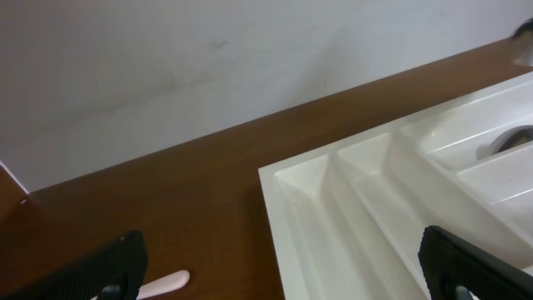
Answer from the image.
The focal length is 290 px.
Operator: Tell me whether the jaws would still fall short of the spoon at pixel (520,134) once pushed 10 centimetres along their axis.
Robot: Yes.
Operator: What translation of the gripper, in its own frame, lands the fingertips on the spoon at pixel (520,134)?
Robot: It's 0.290 metres right, 0.077 metres down and 0.250 metres forward in the gripper's frame.
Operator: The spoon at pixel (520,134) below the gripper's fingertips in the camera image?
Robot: No.
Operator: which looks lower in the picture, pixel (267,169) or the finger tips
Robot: In the picture, the finger tips appear lower than pixel (267,169).
